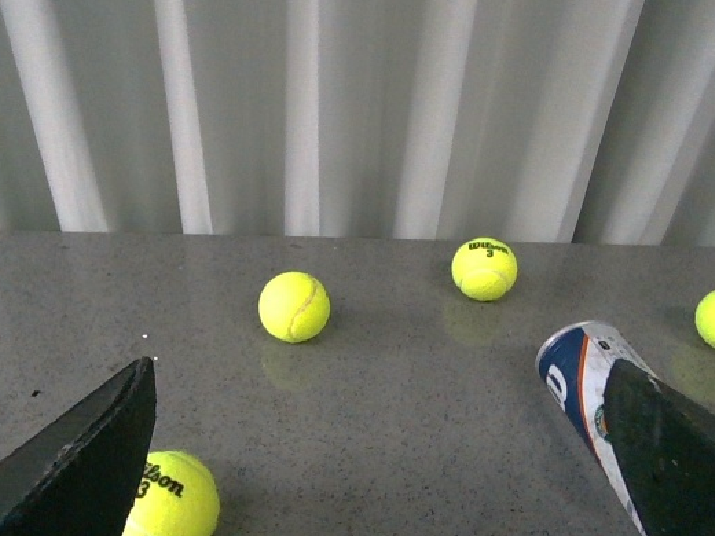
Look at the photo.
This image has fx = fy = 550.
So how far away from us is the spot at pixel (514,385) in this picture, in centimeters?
Around 50.3 centimeters.
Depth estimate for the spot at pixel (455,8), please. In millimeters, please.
The spot at pixel (455,8) sits about 576 millimeters away.
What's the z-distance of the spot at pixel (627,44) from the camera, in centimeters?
60.1 centimeters from the camera.
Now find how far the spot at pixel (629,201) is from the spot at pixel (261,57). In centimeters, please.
About 49.2 centimeters, straight-line.
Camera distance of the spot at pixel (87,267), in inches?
The spot at pixel (87,267) sits about 24.0 inches away.
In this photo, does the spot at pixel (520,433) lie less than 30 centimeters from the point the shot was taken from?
nope
